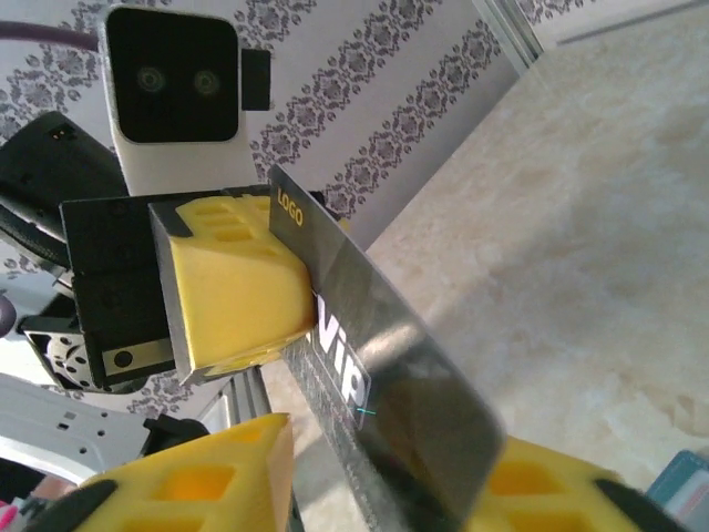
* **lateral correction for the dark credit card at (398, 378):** right 0.006 m
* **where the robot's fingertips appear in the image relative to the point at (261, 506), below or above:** above
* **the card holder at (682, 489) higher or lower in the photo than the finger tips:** lower
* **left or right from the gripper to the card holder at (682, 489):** right
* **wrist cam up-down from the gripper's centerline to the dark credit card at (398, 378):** up 0.025 m
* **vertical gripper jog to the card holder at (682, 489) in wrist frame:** down 0.126 m
